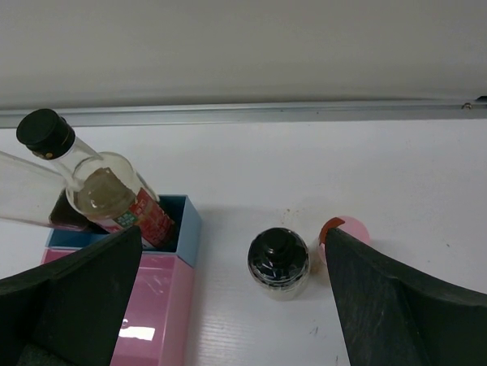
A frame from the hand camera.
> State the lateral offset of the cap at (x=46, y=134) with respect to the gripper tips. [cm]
12.9 centimeters left
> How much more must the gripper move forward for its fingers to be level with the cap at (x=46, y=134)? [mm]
86 millimeters
